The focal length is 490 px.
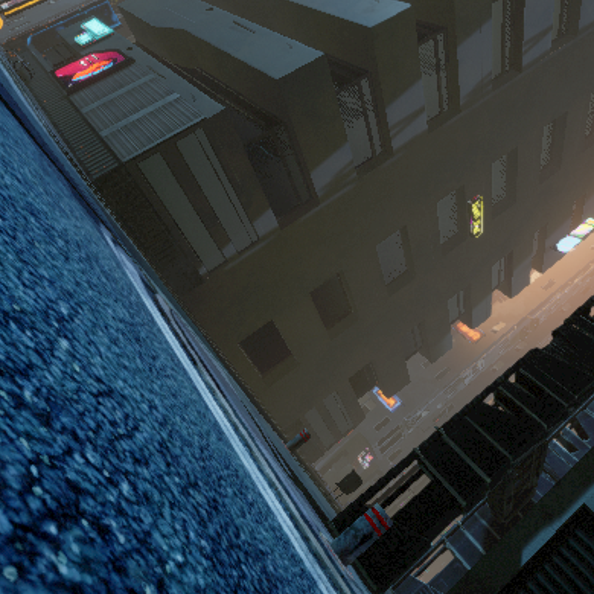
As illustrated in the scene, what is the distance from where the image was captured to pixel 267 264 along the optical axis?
15.4 metres

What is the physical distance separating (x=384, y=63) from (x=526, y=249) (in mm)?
14335

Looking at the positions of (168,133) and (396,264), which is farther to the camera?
(396,264)

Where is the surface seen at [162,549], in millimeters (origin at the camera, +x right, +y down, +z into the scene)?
(-306, 590, 1186)

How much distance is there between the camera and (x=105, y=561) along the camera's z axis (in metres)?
0.93

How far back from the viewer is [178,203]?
12.9 meters

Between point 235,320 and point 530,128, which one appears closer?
point 235,320

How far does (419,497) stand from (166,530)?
5429 millimetres

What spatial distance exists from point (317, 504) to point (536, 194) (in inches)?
780

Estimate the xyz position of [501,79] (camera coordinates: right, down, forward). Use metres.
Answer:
(7.38, -7.78, 16.69)

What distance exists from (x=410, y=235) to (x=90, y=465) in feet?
59.1

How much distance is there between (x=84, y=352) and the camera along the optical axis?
1755 millimetres

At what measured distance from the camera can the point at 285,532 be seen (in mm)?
2989

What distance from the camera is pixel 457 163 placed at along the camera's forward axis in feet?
57.3

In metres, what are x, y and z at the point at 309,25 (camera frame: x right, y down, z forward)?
(0.50, -8.52, 15.46)

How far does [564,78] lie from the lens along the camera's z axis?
1796cm

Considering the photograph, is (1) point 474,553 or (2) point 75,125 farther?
(2) point 75,125

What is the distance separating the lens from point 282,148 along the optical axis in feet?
46.1

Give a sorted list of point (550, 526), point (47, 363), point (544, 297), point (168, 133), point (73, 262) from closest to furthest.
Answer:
point (47, 363), point (73, 262), point (550, 526), point (168, 133), point (544, 297)

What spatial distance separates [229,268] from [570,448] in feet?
33.5

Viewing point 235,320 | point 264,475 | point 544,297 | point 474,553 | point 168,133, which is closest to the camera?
point 264,475

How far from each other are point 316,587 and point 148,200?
11.1 m

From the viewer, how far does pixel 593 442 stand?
9.68m
